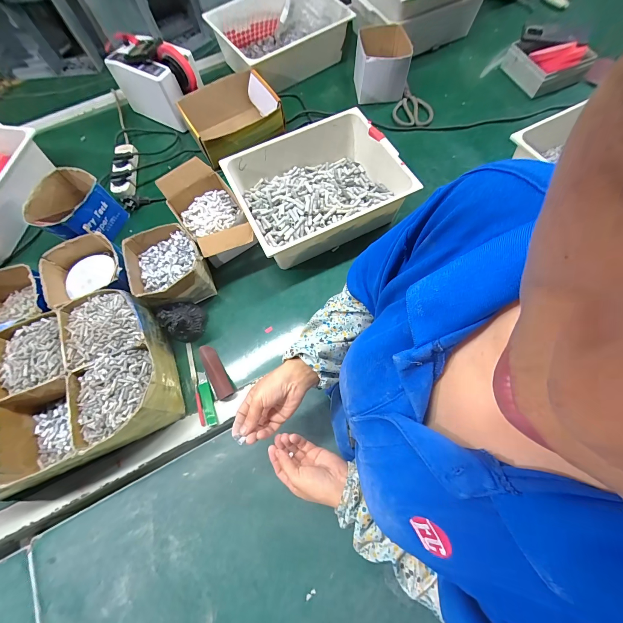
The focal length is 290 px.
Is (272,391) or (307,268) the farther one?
(307,268)

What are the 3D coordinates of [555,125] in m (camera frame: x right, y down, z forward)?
(0.552, -0.421, 0.651)

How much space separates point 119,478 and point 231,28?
1279mm

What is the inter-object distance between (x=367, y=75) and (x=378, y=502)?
36.13 inches

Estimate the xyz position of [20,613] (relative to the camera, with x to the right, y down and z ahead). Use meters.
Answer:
(-0.486, 0.504, 0.480)

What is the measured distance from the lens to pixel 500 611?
7.55 inches

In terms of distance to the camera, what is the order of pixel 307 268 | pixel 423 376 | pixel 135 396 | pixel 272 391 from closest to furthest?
1. pixel 423 376
2. pixel 272 391
3. pixel 135 396
4. pixel 307 268

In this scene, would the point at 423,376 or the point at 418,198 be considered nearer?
the point at 423,376

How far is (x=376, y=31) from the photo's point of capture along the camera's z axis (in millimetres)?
762

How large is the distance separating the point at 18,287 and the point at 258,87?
0.760 m

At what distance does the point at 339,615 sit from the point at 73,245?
2.796ft

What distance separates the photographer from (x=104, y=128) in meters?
0.891

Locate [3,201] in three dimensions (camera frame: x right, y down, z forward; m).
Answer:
(-0.731, -0.262, 0.683)

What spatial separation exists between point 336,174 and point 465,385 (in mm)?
659

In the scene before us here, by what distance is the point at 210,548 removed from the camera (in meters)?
0.503

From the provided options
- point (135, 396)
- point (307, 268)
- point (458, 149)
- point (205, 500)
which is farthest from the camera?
point (458, 149)

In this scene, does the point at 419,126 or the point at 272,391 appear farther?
the point at 419,126

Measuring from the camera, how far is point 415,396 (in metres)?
0.215

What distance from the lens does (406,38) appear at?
0.773 m

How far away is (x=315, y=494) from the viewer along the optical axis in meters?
0.349

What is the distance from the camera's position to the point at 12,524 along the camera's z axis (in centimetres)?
51.1

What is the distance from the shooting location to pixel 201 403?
56.9cm

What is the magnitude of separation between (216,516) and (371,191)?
29.47 inches
